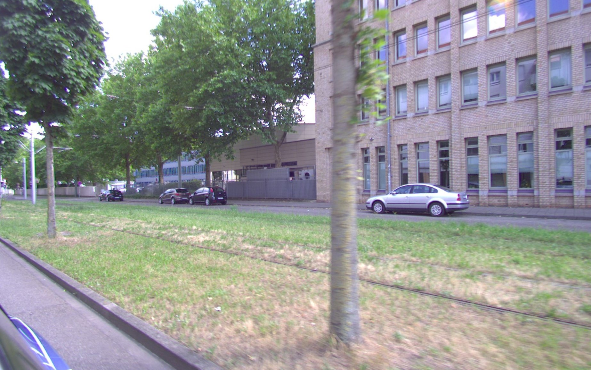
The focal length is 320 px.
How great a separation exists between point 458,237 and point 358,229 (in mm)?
2906

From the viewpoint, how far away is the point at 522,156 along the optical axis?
15836 mm

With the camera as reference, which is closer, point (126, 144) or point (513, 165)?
point (513, 165)

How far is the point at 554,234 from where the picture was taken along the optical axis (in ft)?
25.2

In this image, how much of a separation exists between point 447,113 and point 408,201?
6.45 meters

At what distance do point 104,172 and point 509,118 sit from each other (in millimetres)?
55469

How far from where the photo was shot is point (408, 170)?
19.1m

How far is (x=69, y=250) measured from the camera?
7477mm

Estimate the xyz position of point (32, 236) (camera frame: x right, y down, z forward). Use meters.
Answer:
(-8.57, 1.63, 10.34)

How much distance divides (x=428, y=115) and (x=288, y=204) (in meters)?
11.6

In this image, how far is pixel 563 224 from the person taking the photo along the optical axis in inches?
322

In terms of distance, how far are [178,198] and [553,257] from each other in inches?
1081

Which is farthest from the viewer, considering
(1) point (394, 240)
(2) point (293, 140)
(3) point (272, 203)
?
(2) point (293, 140)

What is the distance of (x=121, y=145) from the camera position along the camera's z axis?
40626 millimetres

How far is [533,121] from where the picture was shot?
15180 millimetres

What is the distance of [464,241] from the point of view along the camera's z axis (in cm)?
757

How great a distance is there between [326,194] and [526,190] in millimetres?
11663

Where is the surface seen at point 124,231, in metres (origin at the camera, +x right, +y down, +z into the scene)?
(-5.89, 1.55, 10.92)

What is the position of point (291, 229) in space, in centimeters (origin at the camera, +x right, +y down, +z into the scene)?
(-12, 136, 1004)

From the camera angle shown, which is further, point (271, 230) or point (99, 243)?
point (271, 230)

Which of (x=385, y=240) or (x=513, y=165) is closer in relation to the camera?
(x=385, y=240)

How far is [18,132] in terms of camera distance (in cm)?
1593

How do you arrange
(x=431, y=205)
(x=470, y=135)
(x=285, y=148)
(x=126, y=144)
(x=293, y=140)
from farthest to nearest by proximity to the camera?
(x=126, y=144) > (x=293, y=140) > (x=285, y=148) > (x=470, y=135) > (x=431, y=205)
